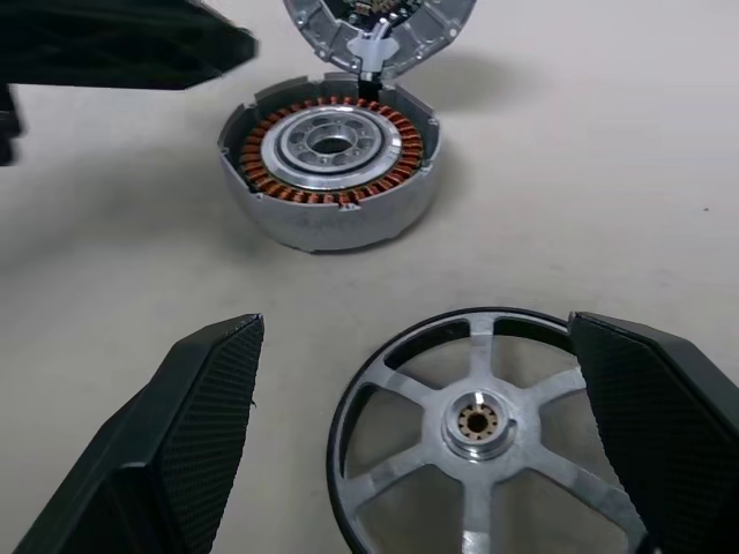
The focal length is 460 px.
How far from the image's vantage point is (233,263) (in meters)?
0.187

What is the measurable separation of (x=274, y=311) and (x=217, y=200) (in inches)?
2.76

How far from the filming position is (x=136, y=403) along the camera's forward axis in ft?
0.208

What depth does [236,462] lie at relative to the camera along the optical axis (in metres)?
0.083

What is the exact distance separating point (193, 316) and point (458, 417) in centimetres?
10.5

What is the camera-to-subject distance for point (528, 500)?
0.132m

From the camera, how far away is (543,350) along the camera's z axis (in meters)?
0.160

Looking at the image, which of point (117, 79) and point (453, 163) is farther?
point (453, 163)

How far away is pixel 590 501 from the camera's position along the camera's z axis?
10.3 cm

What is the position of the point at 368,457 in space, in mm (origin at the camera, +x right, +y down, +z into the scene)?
(1, 54, 139)

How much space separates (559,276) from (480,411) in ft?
0.277

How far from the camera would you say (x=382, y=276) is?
0.181 m

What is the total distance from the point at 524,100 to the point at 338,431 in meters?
0.213

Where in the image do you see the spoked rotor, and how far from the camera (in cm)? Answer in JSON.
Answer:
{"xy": [485, 433], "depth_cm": 11.5}

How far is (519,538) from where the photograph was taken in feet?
0.415

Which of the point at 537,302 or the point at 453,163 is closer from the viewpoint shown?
the point at 537,302

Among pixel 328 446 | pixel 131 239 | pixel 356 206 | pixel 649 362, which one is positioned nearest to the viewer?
pixel 649 362

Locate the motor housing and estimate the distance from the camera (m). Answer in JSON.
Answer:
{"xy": [331, 157], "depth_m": 0.189}

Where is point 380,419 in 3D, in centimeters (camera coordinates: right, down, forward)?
(0.5, 4.5, 14.6)
